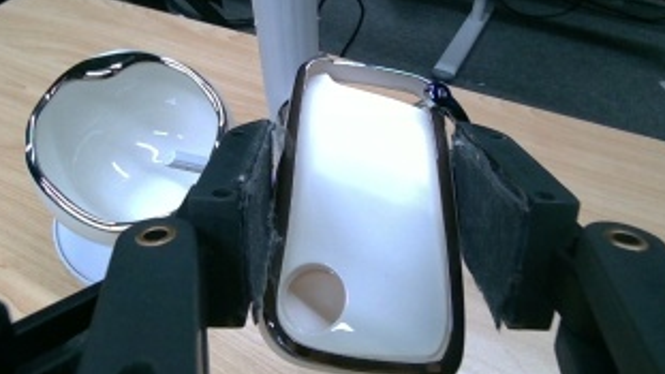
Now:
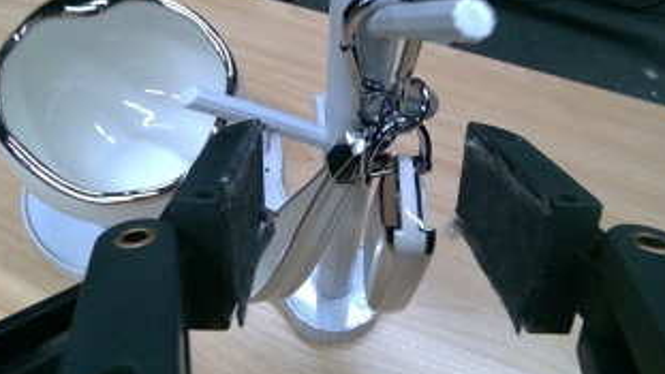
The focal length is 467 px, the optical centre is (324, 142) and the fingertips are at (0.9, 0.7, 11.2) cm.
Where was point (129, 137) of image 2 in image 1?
[141, 172]
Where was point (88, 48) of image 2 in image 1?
[106, 101]
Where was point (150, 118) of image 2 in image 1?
[156, 155]
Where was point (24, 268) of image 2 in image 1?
[56, 284]
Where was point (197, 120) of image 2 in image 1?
[197, 157]
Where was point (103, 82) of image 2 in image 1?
[119, 128]
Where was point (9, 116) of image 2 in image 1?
[43, 160]
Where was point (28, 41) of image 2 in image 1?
[57, 99]
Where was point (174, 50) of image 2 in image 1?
[177, 98]
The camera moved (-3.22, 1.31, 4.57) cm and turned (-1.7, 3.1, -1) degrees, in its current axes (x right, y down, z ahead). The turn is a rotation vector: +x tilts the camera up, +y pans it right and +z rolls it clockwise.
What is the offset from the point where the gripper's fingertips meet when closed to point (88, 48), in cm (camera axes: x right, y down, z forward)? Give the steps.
In image 1: (106, 101)
Lens distortion: small
Without the rotation = (106, 101) rotated by (1.7, -3.1, 1) degrees = (75, 82)
Shift in y = 82 - 48 = 34 px
Pixels from centre = 82 - 142 = -60 px
Depth = (focal length * move down - pixels from centre * move ahead) / shift = (467 * 1.31 - (-60) * 4.57) / 34 = (611.77 - (-274.2)) / 34 = 885.97 / 34 = 26.1 cm
Right of the camera = (x - centre x) * depth / focal length = (88 - 324) * 26.1 / 467 = -13.2 cm
Down from the camera = (y - centre y) * depth / focal length = (48 - 142) * 26.1 / 467 = -5.3 cm
From the fingertips = (right, down, depth) - fingertips = (-13.2, -5.3, 26.1) - (0.9, 0.7, 11.2) = (-14.1, -6.0, 14.9) cm
Between the fingers? no
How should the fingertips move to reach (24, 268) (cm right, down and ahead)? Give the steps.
In image 1: (56, 284)
Lens distortion: small
Without the rotation = (56, 284) rotated by (1.7, -3.1, 1) degrees = (21, 268)
Shift in x = 21 - 24 = -3 px, too small to triangulate
Depth by eye ≈ 27.6 cm
Right of the camera ≈ -17.9 cm
Down from the camera ≈ 7.5 cm
From the fingertips = (right, down, depth) - fingertips = (-17.9, 7.5, 27.6) - (0.9, 0.7, 11.2) = (-18.8, 6.8, 16.4) cm
Between the fingers? no
